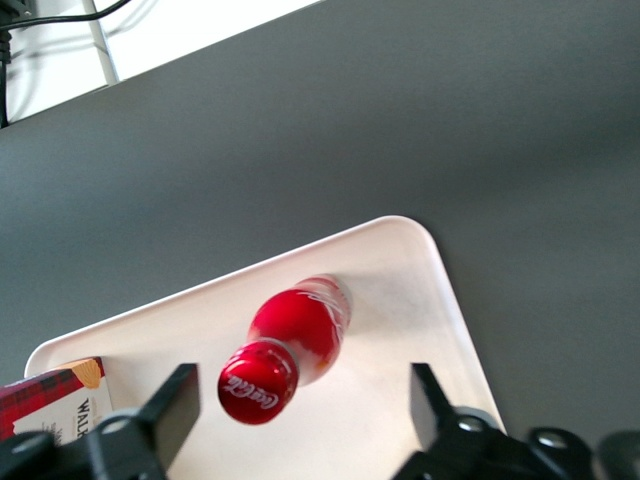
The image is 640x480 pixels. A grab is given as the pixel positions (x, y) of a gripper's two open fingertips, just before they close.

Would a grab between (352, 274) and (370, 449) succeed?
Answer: No

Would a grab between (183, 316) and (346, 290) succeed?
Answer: No

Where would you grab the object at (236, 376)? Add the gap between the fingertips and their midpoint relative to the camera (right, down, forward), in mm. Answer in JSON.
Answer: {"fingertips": [[239, 314], [328, 386]], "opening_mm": 50, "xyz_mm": [-18, 48, 169]}

